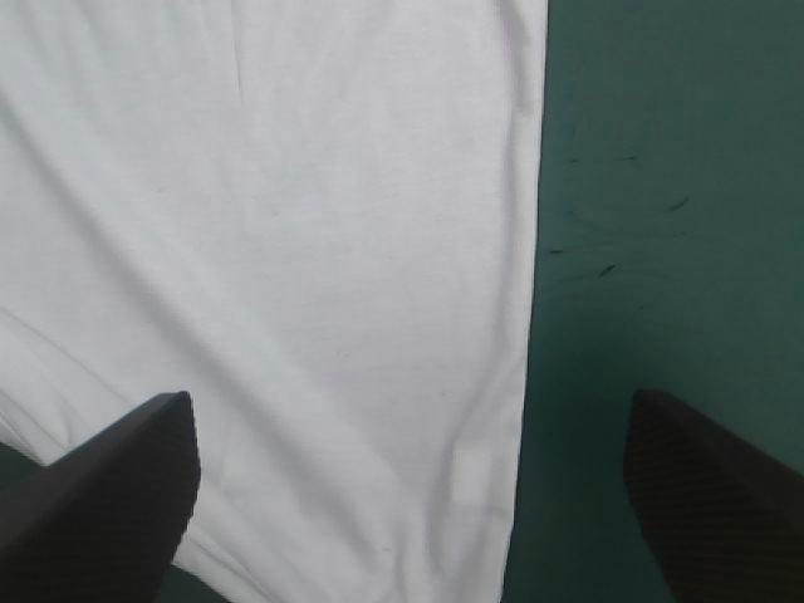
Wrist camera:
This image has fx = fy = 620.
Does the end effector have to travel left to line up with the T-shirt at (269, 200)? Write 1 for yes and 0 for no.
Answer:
1
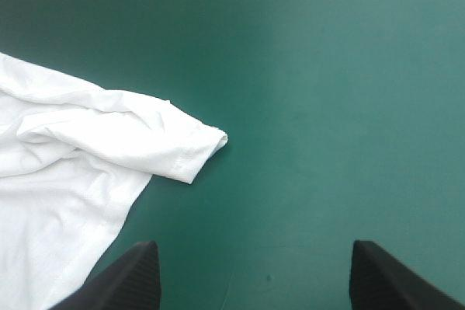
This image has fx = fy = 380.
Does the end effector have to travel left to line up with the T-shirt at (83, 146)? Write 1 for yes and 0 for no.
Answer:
1
